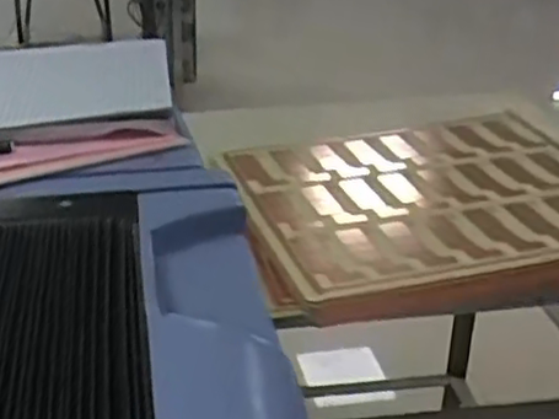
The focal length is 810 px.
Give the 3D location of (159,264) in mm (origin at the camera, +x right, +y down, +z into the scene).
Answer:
(-77, 36, 519)

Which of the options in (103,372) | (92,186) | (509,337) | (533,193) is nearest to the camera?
(103,372)

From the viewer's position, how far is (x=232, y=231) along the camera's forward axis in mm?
572

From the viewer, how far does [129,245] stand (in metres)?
0.528

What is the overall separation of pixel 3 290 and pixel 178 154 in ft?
0.635

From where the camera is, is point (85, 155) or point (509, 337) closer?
point (85, 155)

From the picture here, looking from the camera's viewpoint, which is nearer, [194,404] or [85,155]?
[194,404]

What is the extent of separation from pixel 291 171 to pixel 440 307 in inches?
9.72

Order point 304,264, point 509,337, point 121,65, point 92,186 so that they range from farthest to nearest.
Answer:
point 509,337
point 304,264
point 121,65
point 92,186

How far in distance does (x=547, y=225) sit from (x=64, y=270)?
58.1 cm

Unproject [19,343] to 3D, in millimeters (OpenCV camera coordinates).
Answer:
(-142, 73, 432)

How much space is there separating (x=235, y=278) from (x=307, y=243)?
320 millimetres

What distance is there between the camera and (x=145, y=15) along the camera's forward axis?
2.580 m

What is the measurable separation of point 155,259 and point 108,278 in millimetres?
45

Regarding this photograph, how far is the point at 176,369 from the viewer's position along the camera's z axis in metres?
0.431

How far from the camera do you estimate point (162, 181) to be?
0.590 metres

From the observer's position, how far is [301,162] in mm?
1002

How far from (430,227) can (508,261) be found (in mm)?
84

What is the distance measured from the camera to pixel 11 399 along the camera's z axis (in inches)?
15.49

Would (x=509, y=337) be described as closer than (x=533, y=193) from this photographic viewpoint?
No

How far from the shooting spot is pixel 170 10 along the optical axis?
249.2 cm

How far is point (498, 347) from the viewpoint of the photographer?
168.9 cm

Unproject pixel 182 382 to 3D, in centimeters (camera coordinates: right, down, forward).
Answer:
(-5.1, 9.1, 42.5)
